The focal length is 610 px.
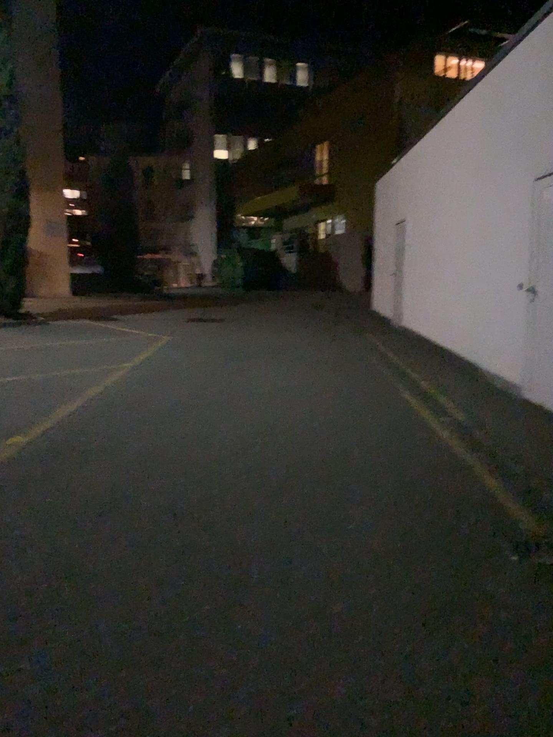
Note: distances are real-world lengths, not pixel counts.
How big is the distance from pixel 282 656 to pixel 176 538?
102cm

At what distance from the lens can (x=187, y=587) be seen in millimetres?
2586

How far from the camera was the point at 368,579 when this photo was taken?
8.98ft

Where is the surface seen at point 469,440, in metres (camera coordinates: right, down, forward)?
(1.50, 0.62, 4.70)

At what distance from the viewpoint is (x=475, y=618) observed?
95.7 inches

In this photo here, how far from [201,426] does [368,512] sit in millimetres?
1942

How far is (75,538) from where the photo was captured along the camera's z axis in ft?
9.88

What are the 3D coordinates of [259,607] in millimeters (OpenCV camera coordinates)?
(-65, 1001, 2457)

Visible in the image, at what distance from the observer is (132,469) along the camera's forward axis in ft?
13.1

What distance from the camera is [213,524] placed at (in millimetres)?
3205

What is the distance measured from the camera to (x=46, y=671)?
81.2 inches

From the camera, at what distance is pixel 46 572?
2688mm

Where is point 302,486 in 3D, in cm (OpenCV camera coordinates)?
(17, 79, 378)

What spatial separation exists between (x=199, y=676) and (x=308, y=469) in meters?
2.12

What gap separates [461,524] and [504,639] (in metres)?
1.05

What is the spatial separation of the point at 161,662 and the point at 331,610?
2.35 feet

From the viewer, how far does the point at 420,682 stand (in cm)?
205
